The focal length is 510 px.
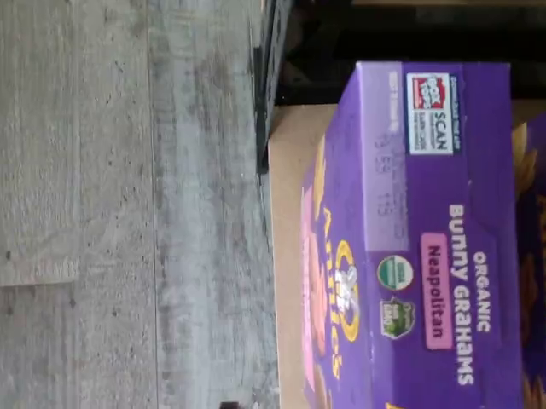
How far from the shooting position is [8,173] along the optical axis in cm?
40.9

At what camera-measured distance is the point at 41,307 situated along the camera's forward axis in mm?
394

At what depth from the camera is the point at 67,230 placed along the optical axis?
40.6 cm

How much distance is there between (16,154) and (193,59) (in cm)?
16.2

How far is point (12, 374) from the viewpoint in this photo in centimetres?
38.5

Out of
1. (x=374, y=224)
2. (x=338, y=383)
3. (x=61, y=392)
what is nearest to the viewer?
(x=374, y=224)

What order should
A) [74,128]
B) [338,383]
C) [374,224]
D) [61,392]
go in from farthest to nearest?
[74,128] → [61,392] → [338,383] → [374,224]

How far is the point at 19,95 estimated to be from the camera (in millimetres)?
420

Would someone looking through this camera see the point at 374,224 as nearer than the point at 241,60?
Yes

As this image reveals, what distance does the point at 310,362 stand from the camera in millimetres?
272

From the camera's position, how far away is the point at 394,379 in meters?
0.140

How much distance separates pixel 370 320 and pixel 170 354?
287 mm

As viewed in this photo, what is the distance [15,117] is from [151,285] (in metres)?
0.174

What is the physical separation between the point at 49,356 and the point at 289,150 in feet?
0.780

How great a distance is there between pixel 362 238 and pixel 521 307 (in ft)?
0.387

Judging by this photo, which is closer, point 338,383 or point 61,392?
point 338,383

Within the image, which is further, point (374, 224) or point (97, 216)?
point (97, 216)

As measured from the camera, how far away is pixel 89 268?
15.84 inches

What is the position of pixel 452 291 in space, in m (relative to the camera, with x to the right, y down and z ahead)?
(0.048, 0.022, 0.144)

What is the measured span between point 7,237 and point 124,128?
4.86 inches

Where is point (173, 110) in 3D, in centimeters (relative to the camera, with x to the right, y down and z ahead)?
(-8.9, -8.6, 43.0)

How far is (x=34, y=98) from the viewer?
16.55 inches

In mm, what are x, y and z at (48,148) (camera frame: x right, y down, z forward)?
(-186, -52, 415)
